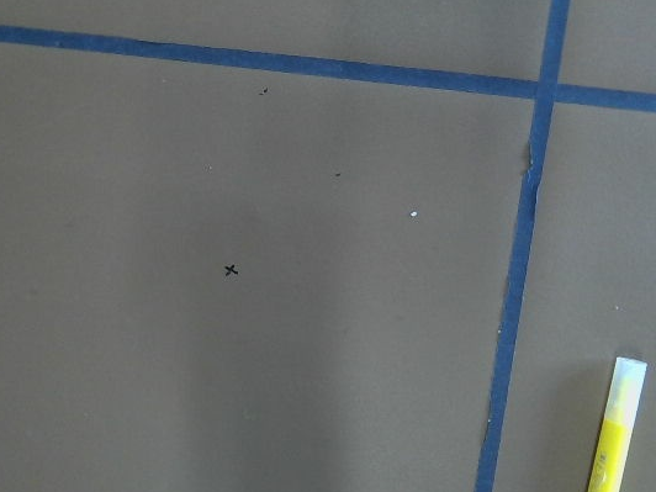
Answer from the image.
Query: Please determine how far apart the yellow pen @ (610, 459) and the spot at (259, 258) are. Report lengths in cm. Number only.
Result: 23.3
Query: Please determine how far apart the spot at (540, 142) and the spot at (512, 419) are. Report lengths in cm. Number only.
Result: 16.0
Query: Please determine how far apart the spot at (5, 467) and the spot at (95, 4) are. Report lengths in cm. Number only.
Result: 29.4
